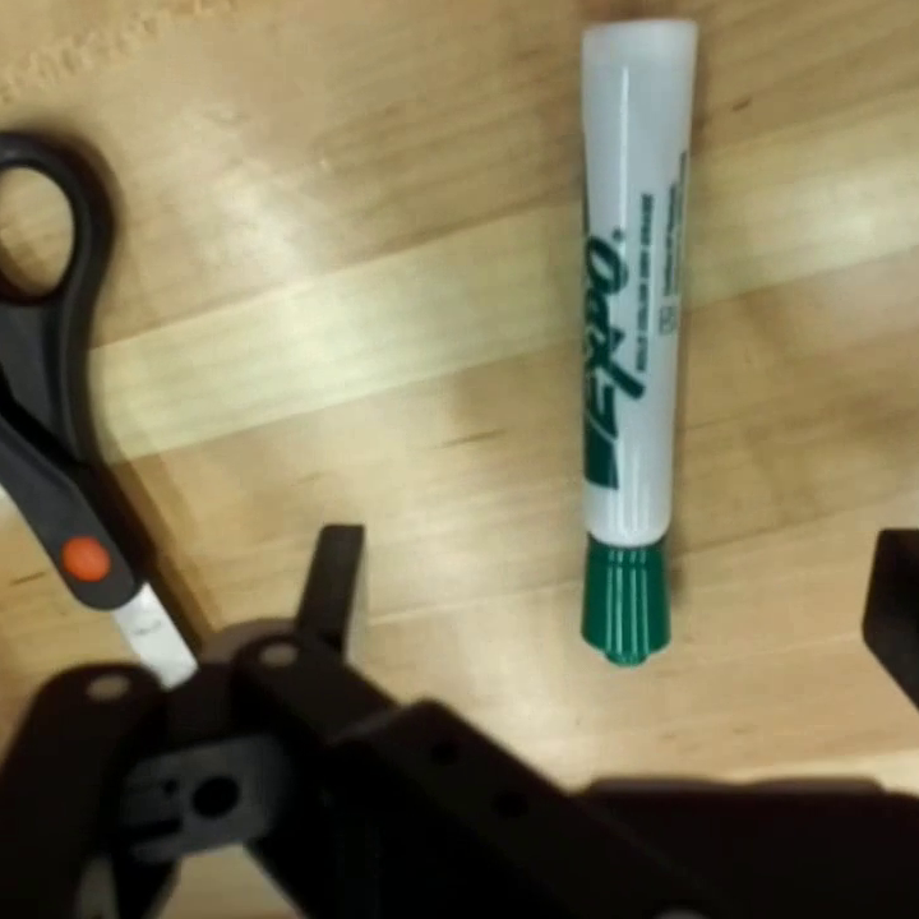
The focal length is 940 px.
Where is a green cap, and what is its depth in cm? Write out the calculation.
Position in the image: (628, 603)
Edge pixels: (583, 600), (669, 604)
Size in the image = sqrt((669 - 583)^2 + (604 - 600)^2) = 86 px
Real size: about 1.7 cm
Distance from the camera = focal length * real size / size in the image = 940 * 1.7 / 86 = 18.6 cm
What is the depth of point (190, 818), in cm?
11.2
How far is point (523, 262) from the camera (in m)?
0.182
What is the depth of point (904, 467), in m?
0.181
